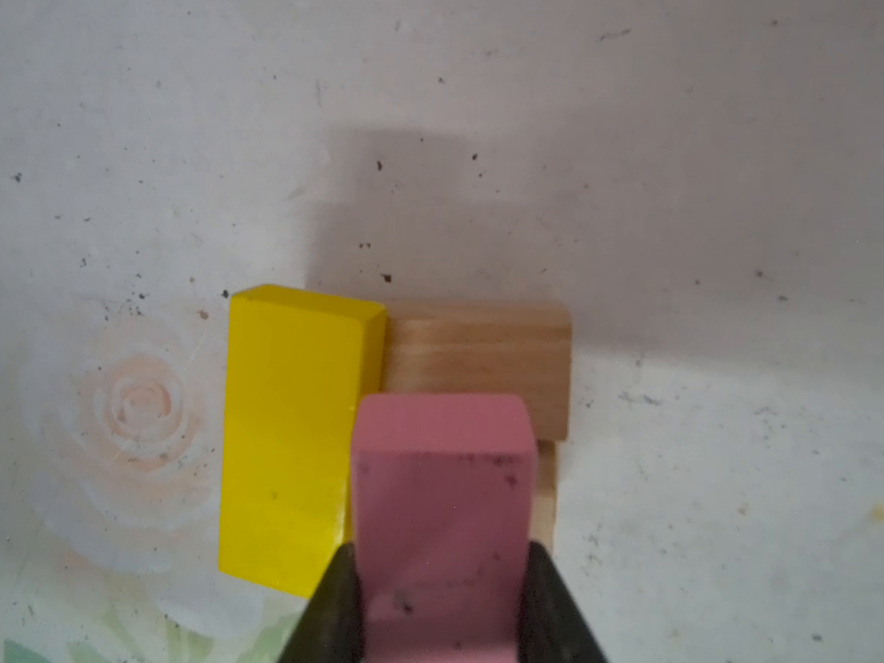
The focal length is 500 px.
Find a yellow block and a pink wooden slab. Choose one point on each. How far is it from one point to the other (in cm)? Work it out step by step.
Yellow block: at (303, 342), depth ≈ 10.1 cm
Pink wooden slab: at (442, 450), depth ≈ 7.5 cm
Gap across the image ≈ 3.1 cm
Depth gap = 10.1 − 7.5 = 2.6 cm
Total distance = √(gap across the image² + depth gap²) = √(3.1² + 2.6²) = 4.0 cm
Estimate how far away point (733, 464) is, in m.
0.129
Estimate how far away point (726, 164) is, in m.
0.119
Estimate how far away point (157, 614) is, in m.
0.176
